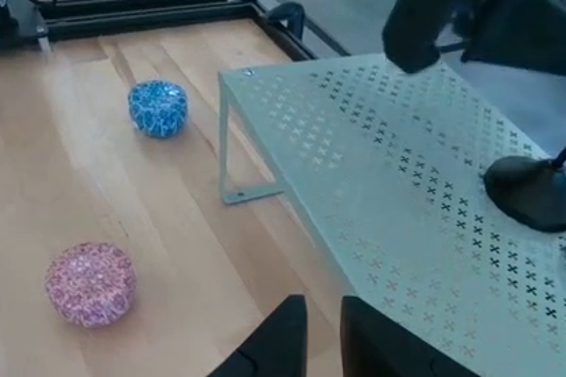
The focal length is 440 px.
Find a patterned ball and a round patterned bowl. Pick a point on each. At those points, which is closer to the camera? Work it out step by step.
Patterned ball: pixel (157, 97), depth ≈ 47.5 cm
Round patterned bowl: pixel (90, 275), depth ≈ 32.8 cm
Comparison: 32.8 < 47.5
Answer: round patterned bowl
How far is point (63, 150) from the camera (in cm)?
45.9
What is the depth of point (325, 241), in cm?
25.7
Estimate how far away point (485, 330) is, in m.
0.236
